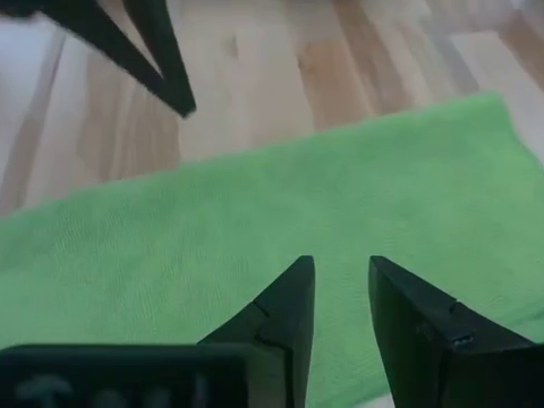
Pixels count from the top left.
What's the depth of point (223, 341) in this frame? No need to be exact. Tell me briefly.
Around 6 cm.
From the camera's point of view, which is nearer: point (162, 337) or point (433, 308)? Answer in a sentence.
That would be point (433, 308).
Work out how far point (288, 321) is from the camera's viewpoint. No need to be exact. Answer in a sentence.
The camera is 7 cm from point (288, 321).
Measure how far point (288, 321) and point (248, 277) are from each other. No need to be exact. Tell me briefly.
Somewhere around 13 cm.
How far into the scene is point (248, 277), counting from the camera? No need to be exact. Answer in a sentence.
It's 19 cm away.
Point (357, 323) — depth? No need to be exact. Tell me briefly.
18 cm.
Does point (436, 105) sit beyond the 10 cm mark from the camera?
yes
